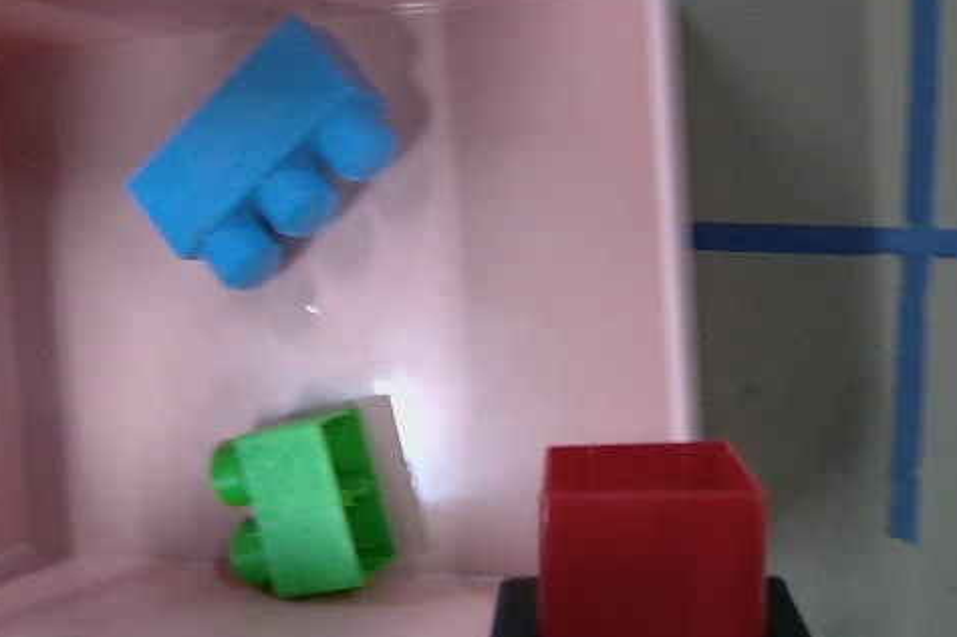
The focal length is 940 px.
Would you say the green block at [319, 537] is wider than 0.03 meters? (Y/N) Y
